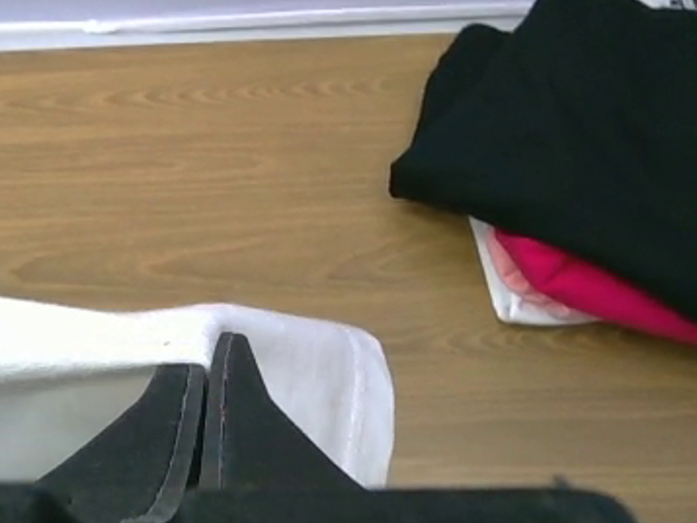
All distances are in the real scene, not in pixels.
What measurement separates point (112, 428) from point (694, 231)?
1.515 ft

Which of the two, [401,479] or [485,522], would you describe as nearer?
[485,522]

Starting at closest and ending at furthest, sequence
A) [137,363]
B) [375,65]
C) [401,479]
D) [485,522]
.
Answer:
[485,522]
[137,363]
[401,479]
[375,65]

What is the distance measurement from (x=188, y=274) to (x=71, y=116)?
0.638ft

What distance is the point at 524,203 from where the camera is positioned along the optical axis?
50.7 cm

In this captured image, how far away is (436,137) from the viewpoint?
0.554m

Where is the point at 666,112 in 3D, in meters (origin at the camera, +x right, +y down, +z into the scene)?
(0.203, -0.096, 0.519)

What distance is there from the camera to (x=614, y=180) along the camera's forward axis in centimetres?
50.4

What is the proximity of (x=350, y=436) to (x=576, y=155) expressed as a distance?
0.343 meters

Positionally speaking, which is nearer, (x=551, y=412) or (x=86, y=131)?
(x=551, y=412)

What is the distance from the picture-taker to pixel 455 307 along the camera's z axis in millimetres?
565

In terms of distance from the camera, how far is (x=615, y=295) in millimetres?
509

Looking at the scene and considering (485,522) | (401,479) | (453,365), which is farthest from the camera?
(453,365)

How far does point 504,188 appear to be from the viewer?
51.4 cm

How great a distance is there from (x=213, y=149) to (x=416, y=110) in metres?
0.173

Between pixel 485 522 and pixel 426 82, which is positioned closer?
pixel 485 522

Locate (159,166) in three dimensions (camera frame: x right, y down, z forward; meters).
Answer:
(-0.156, -0.078, 0.618)

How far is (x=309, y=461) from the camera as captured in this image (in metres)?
0.086

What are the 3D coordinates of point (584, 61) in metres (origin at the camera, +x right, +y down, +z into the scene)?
(0.161, -0.138, 0.549)

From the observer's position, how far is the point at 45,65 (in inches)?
26.37

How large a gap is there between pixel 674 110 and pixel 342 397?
385 millimetres

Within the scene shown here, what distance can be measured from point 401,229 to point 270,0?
0.879ft

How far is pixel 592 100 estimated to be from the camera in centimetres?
53.0
